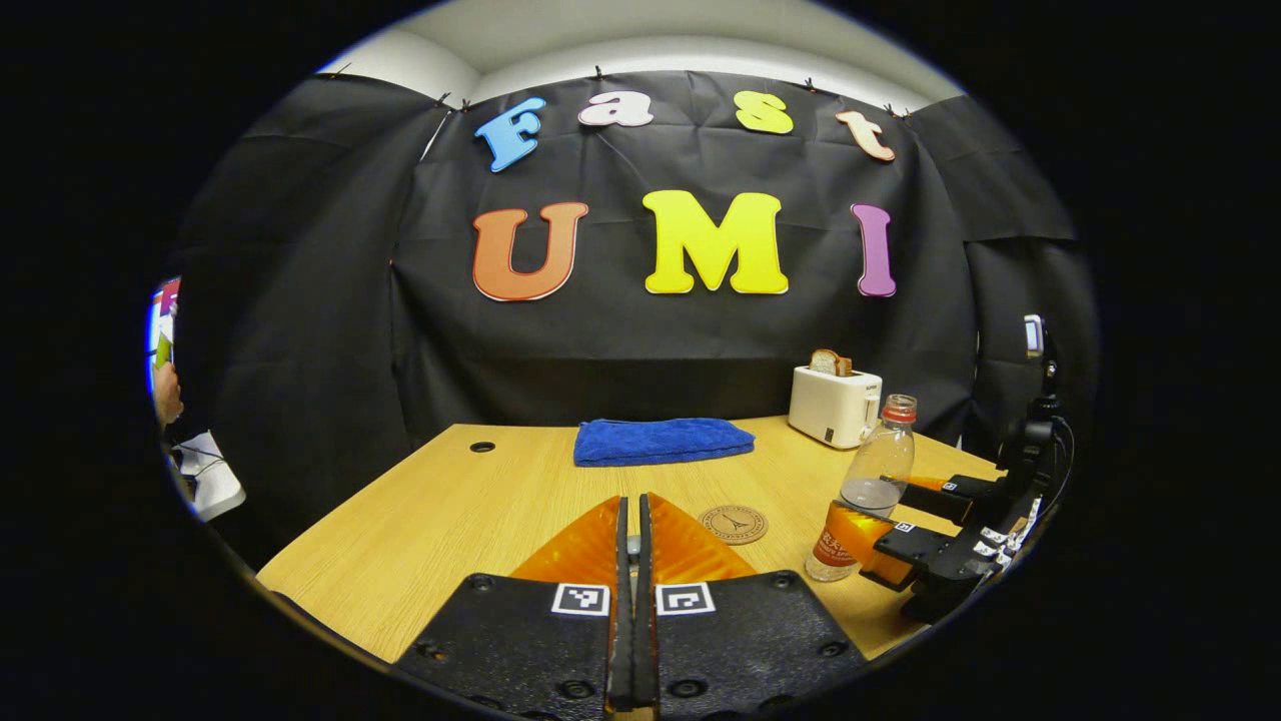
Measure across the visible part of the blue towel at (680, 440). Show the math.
True size ≈ 33.5 cm
Endpoints: (575, 443), (753, 439)
Size in pixels = sqrt((753 - 575)^2 + (443 - 439)^2) = 178 px
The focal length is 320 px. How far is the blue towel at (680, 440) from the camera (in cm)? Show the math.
Depth = focal length * true size / size in pixels = 320 * 33.5 / 178 = 60.2 cm
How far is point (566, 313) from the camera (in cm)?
70.7
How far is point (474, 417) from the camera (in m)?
0.750
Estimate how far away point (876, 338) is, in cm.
68.0
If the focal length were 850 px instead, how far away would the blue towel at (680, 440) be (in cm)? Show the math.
Depth = focal length * true size / size in pixels = 850 * 33.5 / 178 = 160.0 cm
